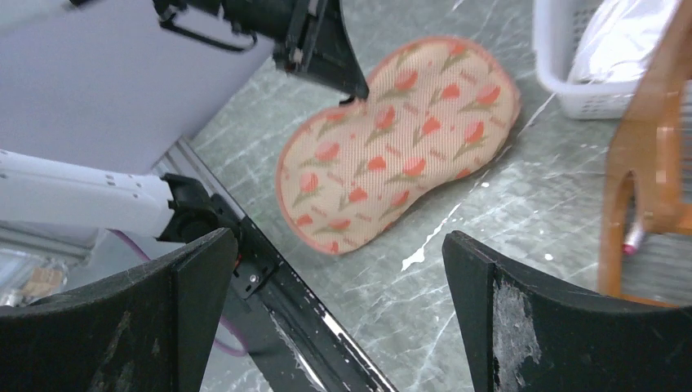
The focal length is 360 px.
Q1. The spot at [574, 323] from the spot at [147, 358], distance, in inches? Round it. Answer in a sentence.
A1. The Euclidean distance from the spot at [574, 323] to the spot at [147, 358] measures 4 inches.

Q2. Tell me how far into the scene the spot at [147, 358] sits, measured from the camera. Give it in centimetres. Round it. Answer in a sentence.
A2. From the lens, the spot at [147, 358] is about 9 centimetres away.

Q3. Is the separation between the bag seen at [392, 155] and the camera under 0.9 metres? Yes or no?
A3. Yes

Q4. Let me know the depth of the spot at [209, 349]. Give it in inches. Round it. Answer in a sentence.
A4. The spot at [209, 349] has a depth from the camera of 5 inches.

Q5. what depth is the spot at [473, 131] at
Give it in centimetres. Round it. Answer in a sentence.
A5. The z-distance from the camera to the spot at [473, 131] is 42 centimetres.

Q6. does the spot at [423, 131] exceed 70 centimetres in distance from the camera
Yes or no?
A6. No

